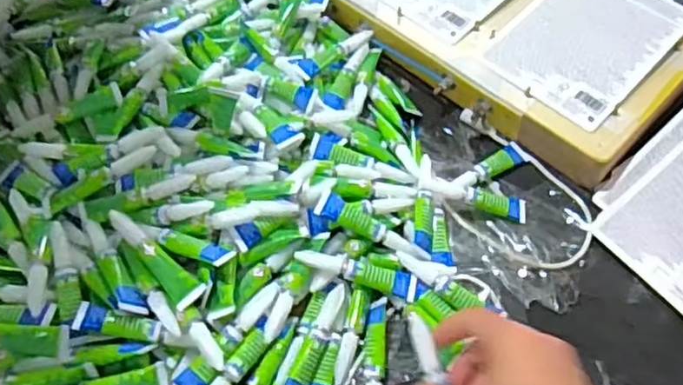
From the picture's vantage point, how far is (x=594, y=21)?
0.545m

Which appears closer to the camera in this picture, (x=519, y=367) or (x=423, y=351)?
(x=519, y=367)

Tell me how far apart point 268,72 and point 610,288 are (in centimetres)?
30.6

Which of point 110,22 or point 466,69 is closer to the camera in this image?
point 466,69

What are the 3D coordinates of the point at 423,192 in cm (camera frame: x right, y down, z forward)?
(6.0, 0.0, 48.6)

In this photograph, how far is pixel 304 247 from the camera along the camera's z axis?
46.4 cm

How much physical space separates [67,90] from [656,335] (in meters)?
0.474

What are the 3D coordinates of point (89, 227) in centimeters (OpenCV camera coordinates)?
(-16.5, 2.2, 45.4)

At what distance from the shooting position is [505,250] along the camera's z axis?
481 mm

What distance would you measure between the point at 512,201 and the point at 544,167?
4.7 centimetres

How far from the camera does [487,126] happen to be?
535mm

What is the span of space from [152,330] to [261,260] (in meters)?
0.081

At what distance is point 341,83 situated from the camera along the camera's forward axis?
54.7cm

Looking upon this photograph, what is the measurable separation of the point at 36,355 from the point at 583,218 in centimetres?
37.3

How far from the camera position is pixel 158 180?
0.462m

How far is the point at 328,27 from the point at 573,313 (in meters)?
0.315

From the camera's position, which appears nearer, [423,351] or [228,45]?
[423,351]

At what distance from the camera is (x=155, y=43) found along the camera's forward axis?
53.5 cm

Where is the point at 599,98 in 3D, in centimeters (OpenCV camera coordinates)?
(20.0, -7.3, 50.5)

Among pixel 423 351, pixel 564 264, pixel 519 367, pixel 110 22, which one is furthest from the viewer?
pixel 110 22

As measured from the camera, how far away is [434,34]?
553 millimetres

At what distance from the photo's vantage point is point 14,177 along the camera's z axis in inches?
19.25

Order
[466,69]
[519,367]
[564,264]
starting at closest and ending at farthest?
[519,367] → [564,264] → [466,69]
